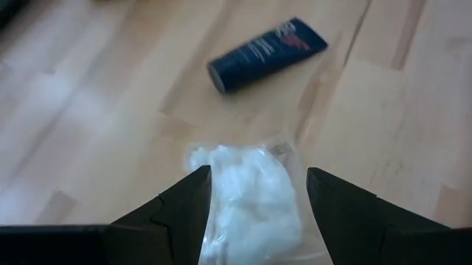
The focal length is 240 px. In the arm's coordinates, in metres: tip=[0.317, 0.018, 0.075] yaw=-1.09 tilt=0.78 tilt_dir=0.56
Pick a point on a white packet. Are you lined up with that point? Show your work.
White packet: at (247, 193)
Where the gripper would land if lowered vertically: (260, 197)
Offset right in the picture ≈ -0.009 m
Offset up in the picture ≈ 0.002 m
Picture right, in the arm's axes = (cos(yaw), sin(yaw)) = (cos(-1.09), sin(-1.09)) = (0.462, -0.887)
Picture up, in the arm's axes = (-sin(yaw), cos(yaw)) = (0.887, 0.462)
Move = offset right · picture right + offset up · picture up = -0.009 · (0.462, -0.887) + 0.002 · (0.887, 0.462) = (-0.002, 0.009) m
New position = tip + move = (0.317, 0.018) + (-0.002, 0.009) = (0.315, 0.027) m
Length of the move = √((-0.002)² + 0.009²) = 0.009 m
Lined up (within 0.02 m)? 0.009 < 0.02, so yes
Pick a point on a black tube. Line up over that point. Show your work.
Black tube: at (267, 52)
Where the gripper would land if lowered vertically: (260, 197)
Offset right in the picture ≈ 0.010 m
Offset up in the picture ≈ 0.111 m
Picture right, in the arm's axes = (cos(yaw), sin(yaw)) = (cos(-1.09), sin(-1.09)) = (0.462, -0.887)
Picture up, in the arm's axes = (-sin(yaw), cos(yaw)) = (0.887, 0.462)
Move = offset right · picture right + offset up · picture up = 0.010 · (0.462, -0.887) + 0.111 · (0.887, 0.462) = (0.103, 0.042) m
New position = tip + move = (0.317, 0.018) + (0.103, 0.042) = (0.420, 0.060) m
Length of the move = √(0.103² + 0.042²) = 0.111 m
Lined up already (within 0.02 m)? 0.111 ≥ 0.02, so no
